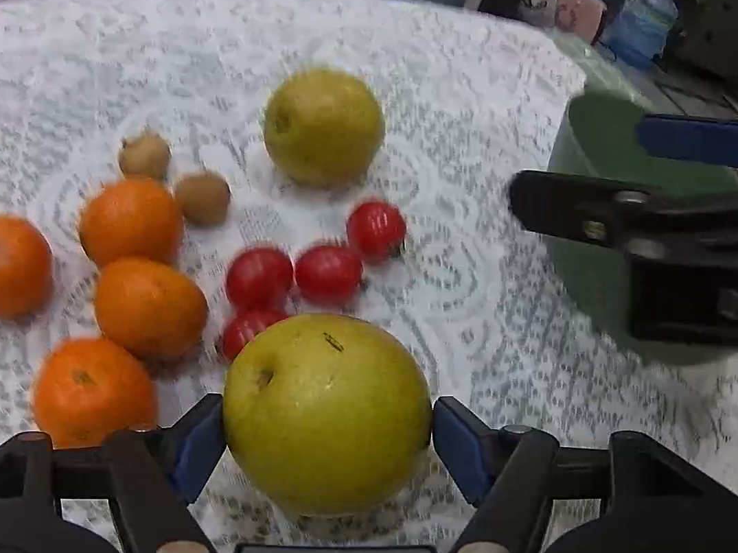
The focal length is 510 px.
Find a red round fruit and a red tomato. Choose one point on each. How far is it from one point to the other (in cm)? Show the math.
Red round fruit: at (330, 269), depth ≈ 22.5 cm
Red tomato: at (261, 273), depth ≈ 21.0 cm
Offset across the image ≈ 2.8 cm
Depth offset = 22.5 - 21.0 = 1.5 cm
Straight-line distance = sqrt(offset across the image^2 + depth offset^2) = sqrt(2.8^2 + 1.5^2) = 3.2 cm
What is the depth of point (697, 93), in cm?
210.1
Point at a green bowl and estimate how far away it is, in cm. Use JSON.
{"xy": [597, 143], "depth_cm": 31.1}
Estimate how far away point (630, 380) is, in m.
0.26
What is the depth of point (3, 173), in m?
0.24
